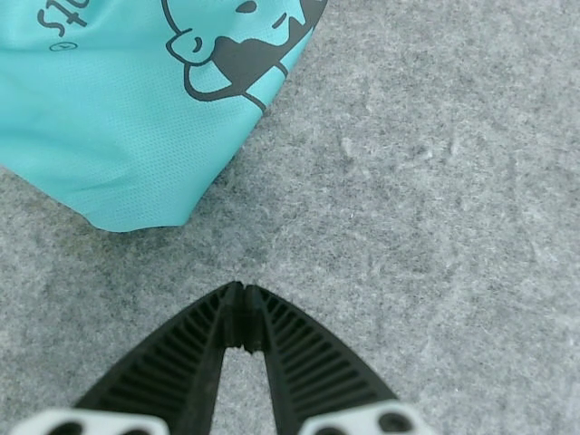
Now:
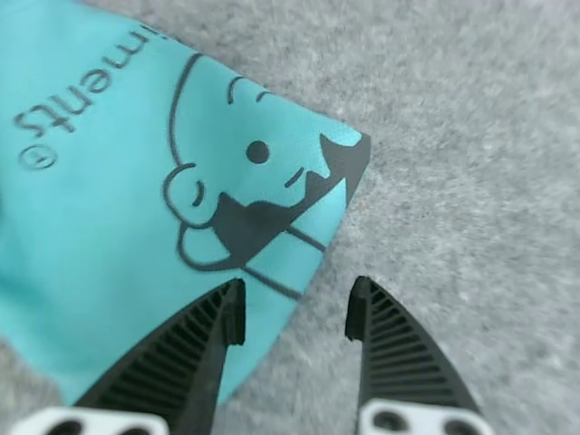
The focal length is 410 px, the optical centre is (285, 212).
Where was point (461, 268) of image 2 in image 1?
[370, 89]
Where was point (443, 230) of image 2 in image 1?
[360, 61]
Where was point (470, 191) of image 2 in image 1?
[386, 34]
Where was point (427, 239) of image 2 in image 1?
[347, 67]
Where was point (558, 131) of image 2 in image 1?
out of view
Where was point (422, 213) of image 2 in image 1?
[346, 47]
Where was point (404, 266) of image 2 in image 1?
[326, 85]
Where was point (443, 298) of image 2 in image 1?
[353, 110]
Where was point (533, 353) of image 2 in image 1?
[415, 151]
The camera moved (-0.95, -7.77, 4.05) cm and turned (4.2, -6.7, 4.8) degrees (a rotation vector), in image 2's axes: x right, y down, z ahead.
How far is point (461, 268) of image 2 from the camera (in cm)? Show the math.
Same point in image 1: (370, 89)
Lens distortion: small
With the camera's turn undone = (370, 89) rotated by (-4.2, 6.7, -4.8) degrees = (410, 109)
Shift in y = 109 - 268 = -159 px
Pixels from centre = 109 - 212 = -103 px
Depth = (focal length * move down - pixels from centre * move ahead) / shift = (410 * (-7.77) - (-103) * 4.05) / (-159) = (-3185.7 - (-417.15)) / (-159) = -2768.55 / (-159) = 17.4 cm
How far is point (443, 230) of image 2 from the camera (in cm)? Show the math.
Same point in image 1: (360, 61)
Lens distortion: small
With the camera's turn undone = (360, 61) rotated by (-4.2, 6.7, -4.8) degrees = (396, 83)
Shift in y = 83 - 230 = -147 px
Pixels from centre = 83 - 212 = -129 px
Depth = (focal length * move down - pixels from centre * move ahead) / shift = (410 * (-7.77) - (-129) * 4.05) / (-147) = (-3185.7 - (-522.45)) / (-147) = -2663.25 / (-147) = 18.1 cm
